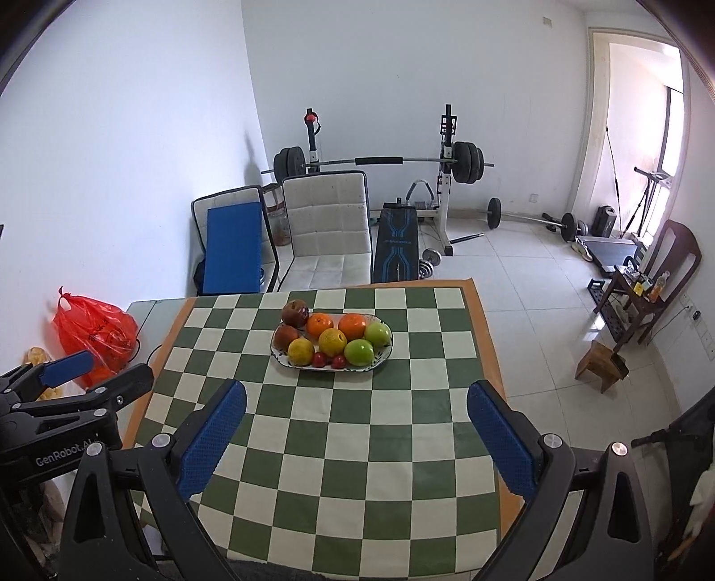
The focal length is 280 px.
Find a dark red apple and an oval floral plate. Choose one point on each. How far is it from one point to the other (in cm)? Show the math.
Dark red apple: at (294, 313), depth ≈ 61.6 cm
Oval floral plate: at (380, 351), depth ≈ 59.8 cm
Offset across the image ≈ 21.2 cm
Depth offset = 61.6 − 59.8 = 1.8 cm
Total distance = √(offset across the image² + depth offset²) = √(21.2² + 1.8²) = 21.3 cm
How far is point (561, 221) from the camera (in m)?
2.269
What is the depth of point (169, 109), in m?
0.848
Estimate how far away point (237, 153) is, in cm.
162.1
